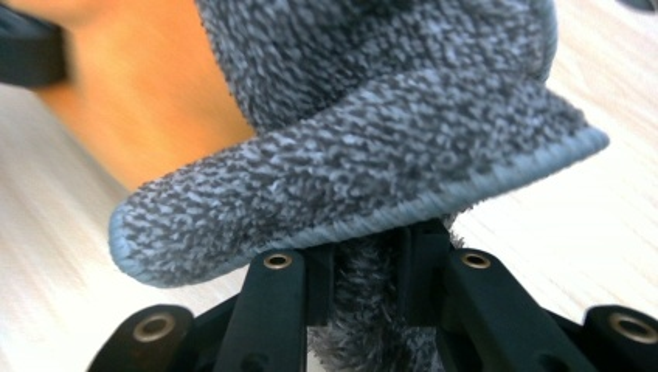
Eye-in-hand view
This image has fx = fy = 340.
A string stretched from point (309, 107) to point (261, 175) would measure 2.0cm.
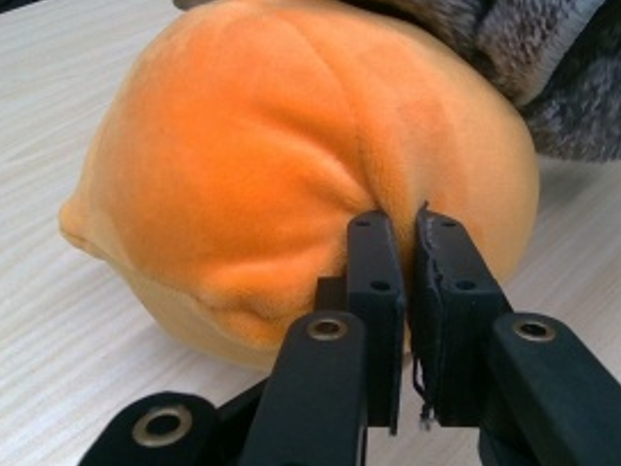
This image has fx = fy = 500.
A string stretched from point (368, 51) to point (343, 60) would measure 0.8cm.
